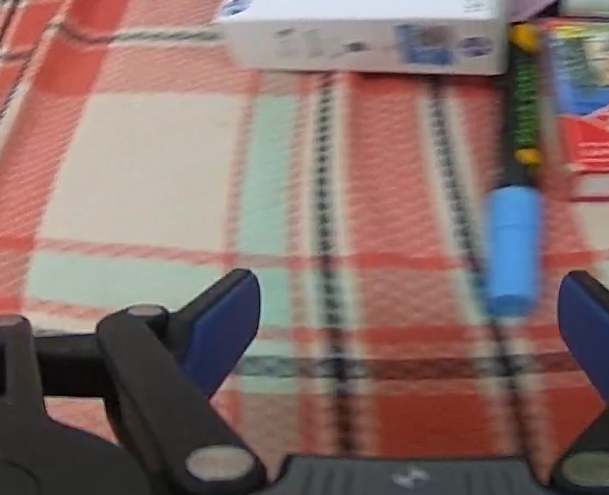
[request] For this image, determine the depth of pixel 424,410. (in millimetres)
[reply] 179
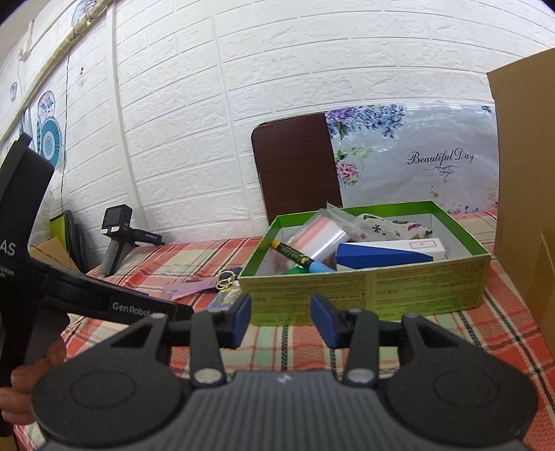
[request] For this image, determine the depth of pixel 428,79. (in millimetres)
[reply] 421
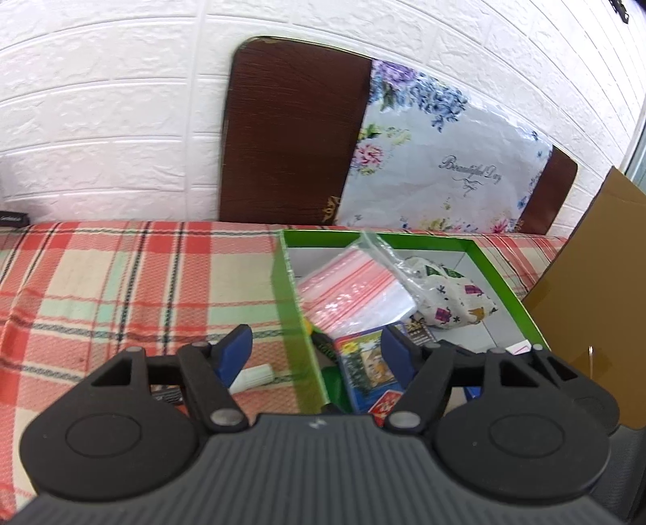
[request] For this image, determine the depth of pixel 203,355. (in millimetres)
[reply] 91
